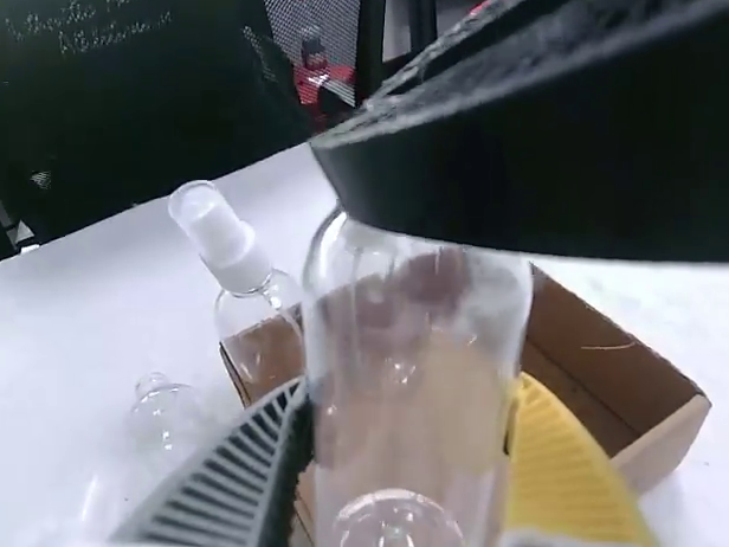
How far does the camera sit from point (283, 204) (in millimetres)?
350

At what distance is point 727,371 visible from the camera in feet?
0.834

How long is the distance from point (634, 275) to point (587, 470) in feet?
0.757

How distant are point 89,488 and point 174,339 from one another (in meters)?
0.081

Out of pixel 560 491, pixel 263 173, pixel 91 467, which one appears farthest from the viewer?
pixel 263 173

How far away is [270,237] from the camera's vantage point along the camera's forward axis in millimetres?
333

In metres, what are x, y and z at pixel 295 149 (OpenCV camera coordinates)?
(-0.050, -0.090, 0.387)

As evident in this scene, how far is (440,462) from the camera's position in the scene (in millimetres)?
115

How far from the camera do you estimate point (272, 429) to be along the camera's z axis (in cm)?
10.3

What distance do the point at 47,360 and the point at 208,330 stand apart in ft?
0.282

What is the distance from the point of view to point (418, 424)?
11.1 cm

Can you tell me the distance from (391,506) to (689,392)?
140 millimetres

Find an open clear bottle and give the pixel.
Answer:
(417, 369)

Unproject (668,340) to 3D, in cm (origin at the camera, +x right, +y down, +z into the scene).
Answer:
(14.9, 3.3, 26.6)

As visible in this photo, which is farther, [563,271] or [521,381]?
[563,271]

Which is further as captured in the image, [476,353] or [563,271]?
[563,271]

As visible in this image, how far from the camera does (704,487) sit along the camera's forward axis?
0.223 metres

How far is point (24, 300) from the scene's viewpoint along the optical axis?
31.4 cm

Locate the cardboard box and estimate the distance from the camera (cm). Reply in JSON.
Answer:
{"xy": [605, 377], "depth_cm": 23.8}
